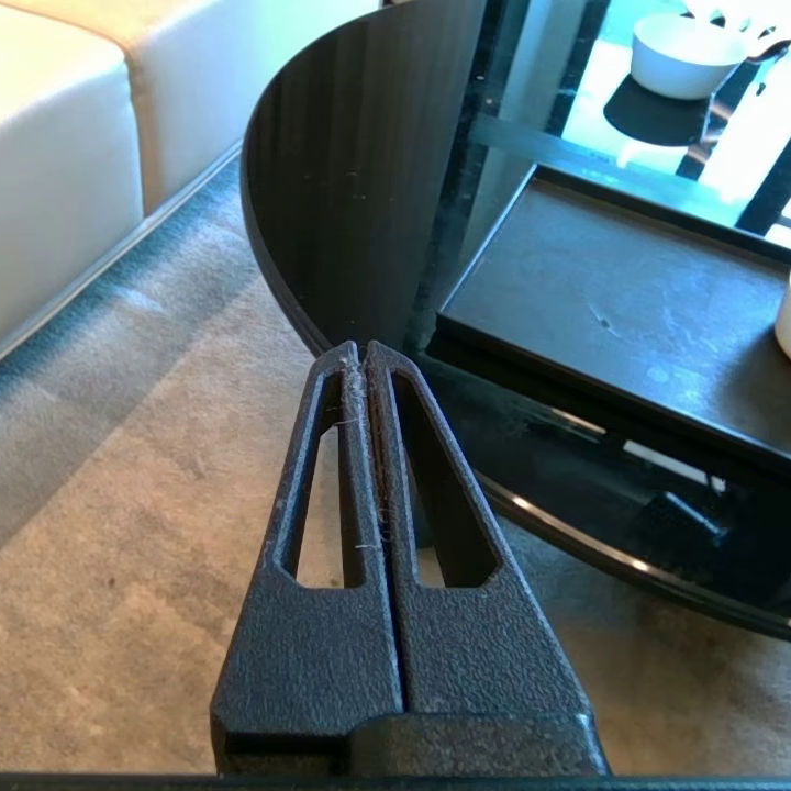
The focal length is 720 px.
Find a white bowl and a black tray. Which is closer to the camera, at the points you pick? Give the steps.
White bowl: at (688, 53), depth ≈ 83.3 cm
Black tray: at (630, 336), depth ≈ 53.2 cm
Depths: 53.2 < 83.3
Closer to the camera: black tray
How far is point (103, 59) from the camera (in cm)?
88.4
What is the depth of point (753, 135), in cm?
75.9
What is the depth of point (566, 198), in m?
0.645
